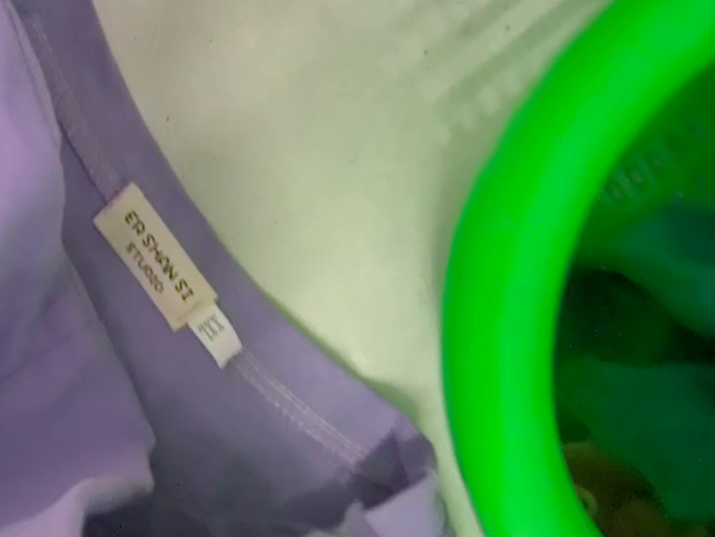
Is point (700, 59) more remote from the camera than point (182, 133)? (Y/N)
N
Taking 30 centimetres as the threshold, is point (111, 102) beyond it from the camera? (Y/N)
N
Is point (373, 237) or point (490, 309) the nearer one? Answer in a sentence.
I'd say point (490, 309).
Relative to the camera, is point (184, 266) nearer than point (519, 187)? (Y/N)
N
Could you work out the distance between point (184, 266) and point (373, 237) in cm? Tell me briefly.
About 5.7 centimetres apart.
